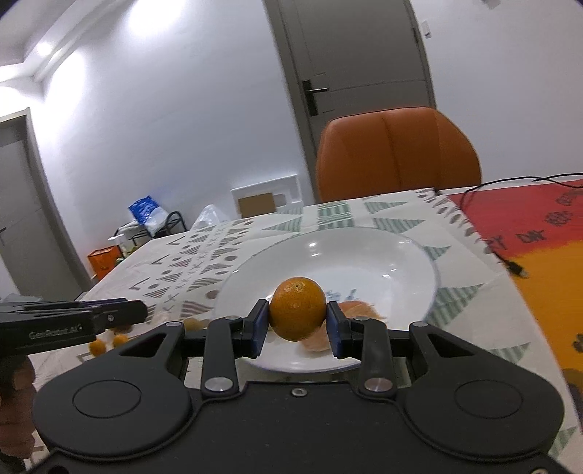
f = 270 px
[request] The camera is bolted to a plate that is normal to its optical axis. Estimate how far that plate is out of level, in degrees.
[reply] roughly 66°
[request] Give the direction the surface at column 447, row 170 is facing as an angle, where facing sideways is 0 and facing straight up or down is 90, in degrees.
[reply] roughly 15°
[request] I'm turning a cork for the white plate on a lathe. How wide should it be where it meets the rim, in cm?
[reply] roughly 19.2 cm
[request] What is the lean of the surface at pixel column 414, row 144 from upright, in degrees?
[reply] roughly 17°
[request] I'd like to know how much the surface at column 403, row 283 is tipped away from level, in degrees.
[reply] roughly 39°
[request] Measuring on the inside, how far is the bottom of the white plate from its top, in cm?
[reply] roughly 3.4 cm
